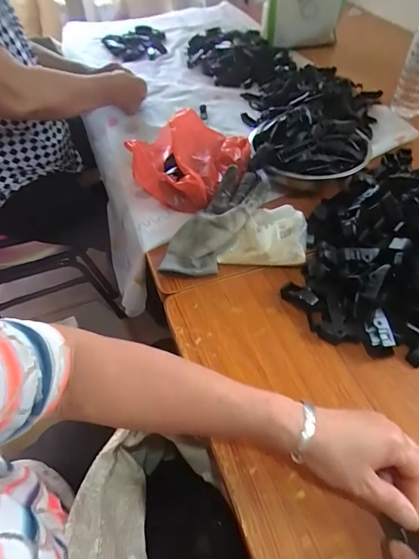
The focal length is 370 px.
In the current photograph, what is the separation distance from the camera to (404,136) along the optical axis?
2.359 feet

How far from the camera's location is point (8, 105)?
57.3 centimetres

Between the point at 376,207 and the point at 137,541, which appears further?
the point at 376,207

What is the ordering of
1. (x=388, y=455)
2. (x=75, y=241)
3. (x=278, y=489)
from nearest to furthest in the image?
(x=388, y=455) < (x=278, y=489) < (x=75, y=241)

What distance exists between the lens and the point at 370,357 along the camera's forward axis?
446 millimetres

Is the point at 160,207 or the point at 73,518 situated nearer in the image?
the point at 73,518

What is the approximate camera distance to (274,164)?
606 millimetres

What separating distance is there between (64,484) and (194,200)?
0.441 meters

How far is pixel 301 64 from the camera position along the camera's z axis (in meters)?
0.922

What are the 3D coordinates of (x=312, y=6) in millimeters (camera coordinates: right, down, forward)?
(266, -705, 952)

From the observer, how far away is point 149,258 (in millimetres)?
563

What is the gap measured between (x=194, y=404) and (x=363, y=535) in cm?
20.1

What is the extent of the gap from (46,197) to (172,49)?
602 mm

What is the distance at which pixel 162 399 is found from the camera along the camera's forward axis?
32.0 centimetres

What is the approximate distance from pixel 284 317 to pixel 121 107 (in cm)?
61.3

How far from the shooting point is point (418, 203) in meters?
0.479

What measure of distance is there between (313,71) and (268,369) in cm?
72.4

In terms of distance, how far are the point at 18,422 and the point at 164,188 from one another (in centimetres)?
44.6

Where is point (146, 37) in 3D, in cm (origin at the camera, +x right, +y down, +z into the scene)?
(-17.9, -69.0, 105.1)

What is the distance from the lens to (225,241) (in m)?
0.533

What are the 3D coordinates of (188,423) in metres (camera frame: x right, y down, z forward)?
(-0.018, 0.126, 0.322)

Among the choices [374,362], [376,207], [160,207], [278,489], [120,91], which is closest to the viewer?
[278,489]

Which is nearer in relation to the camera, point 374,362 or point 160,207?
point 374,362
